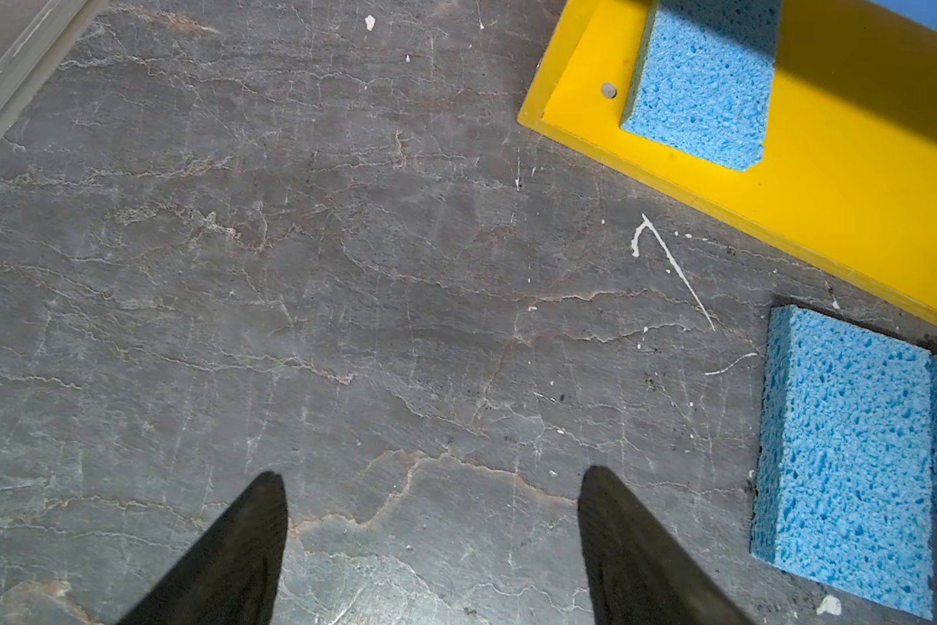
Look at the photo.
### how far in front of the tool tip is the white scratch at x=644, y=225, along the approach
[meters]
I'd say 0.174 m.

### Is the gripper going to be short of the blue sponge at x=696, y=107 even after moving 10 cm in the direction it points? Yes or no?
Yes.

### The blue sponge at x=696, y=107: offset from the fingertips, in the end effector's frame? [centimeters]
In the tool frame, the offset from the fingertips to the blue sponge at x=696, y=107 is 15.1 cm right, 4.3 cm up and 19.4 cm forward.

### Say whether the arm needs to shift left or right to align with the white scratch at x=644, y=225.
Pretty sure it's right.

